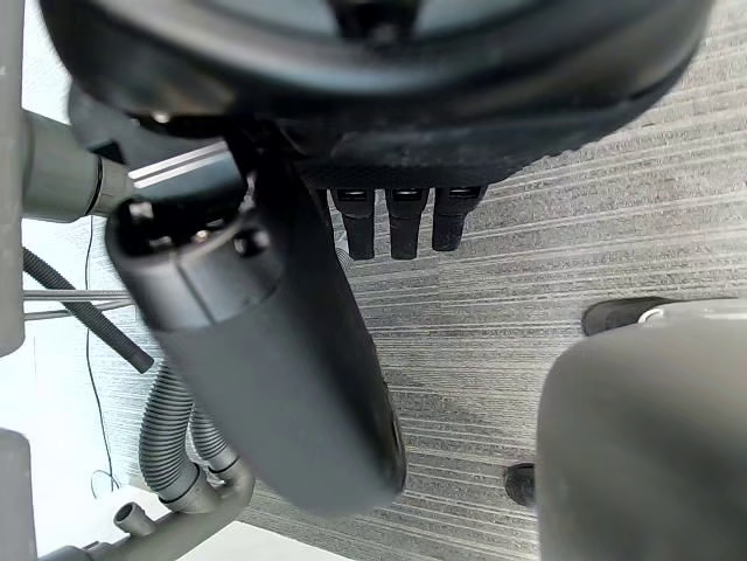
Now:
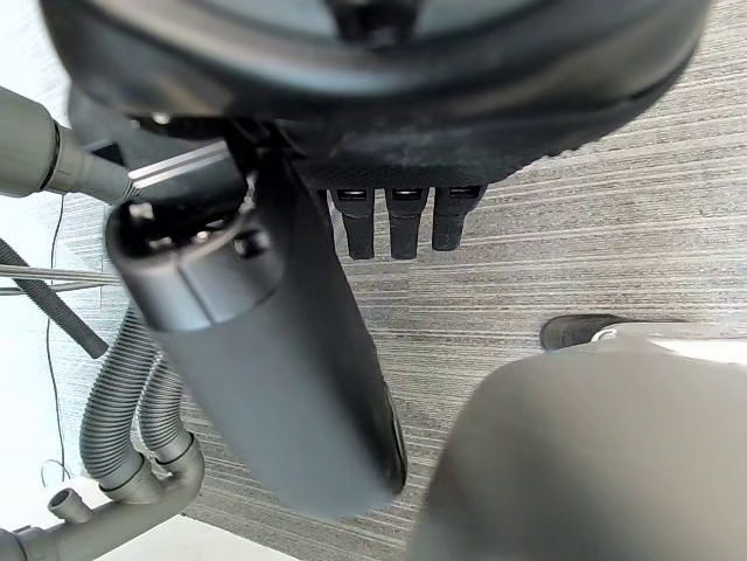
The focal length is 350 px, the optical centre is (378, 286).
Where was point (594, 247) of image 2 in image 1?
[634, 227]
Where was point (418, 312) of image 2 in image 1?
[450, 307]
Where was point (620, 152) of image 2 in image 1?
[655, 127]
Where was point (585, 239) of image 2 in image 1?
[624, 220]
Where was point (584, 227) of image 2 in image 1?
[621, 207]
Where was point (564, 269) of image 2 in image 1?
[603, 253]
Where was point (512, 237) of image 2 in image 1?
[546, 224]
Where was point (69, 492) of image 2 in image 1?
[132, 506]
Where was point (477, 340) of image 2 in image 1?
[515, 332]
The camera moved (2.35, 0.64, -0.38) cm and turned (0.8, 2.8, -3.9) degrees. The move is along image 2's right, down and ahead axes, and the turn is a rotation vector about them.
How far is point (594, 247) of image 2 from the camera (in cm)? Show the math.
Match in image 1: (634, 227)
Lens distortion: small
With the camera's turn undone = (634, 227) rotated by (-0.8, -2.8, 3.9) degrees = (611, 250)
Parallax in x = 611 − 594 = 17 px
Pixels from centre = 611 − 378 = 233 px
Depth = (focal length × move right − pixels from centre × move ahead) ÷ parallax = (350 × 2.35 − 233 × (-0.38)) ÷ 17 = (822.5 − (-88.54)) ÷ 17 = 911.04 ÷ 17 = 53.6 cm
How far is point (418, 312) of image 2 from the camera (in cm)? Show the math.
Match in image 1: (450, 307)
Lens distortion: small
With the camera's turn undone = (450, 307) rotated by (-0.8, -2.8, 3.9) degrees = (431, 316)
Parallax in x = 431 − 418 = 13 px
Pixels from centre = 431 − 378 = 53 px
Depth = (focal length × move right − pixels from centre × move ahead) ÷ parallax = (350 × 2.35 − 53 × (-0.38)) ÷ 13 = (822.5 − (-20.14)) ÷ 13 = 842.64 ÷ 13 = 64.8 cm
